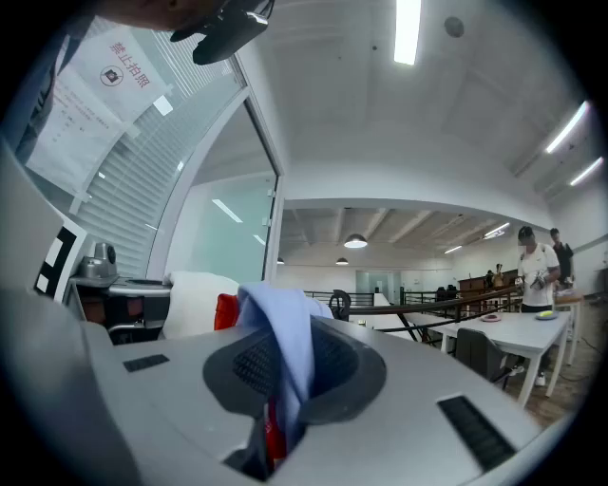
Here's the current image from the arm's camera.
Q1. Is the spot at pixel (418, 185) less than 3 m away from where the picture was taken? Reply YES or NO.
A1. YES

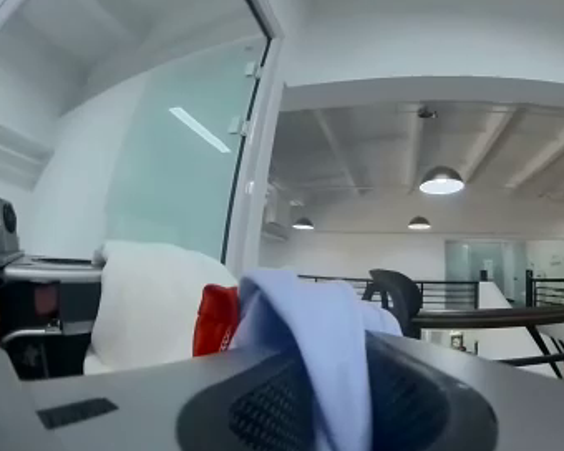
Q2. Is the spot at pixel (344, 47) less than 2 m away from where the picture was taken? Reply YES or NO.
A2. YES

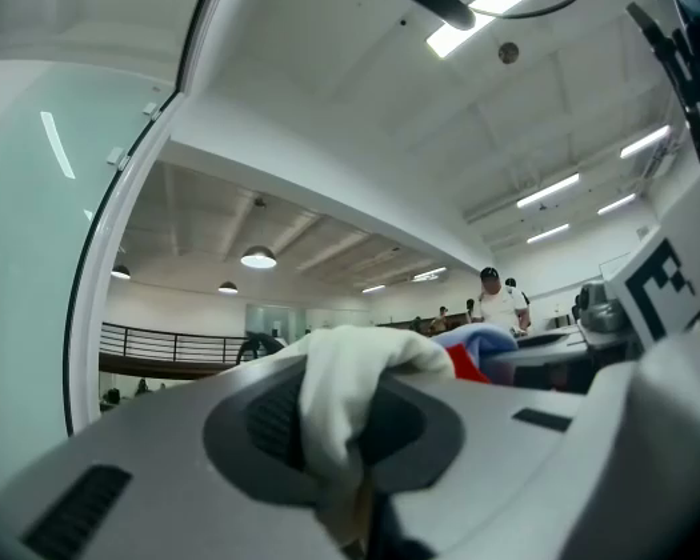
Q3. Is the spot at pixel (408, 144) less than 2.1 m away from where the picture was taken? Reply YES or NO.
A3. NO

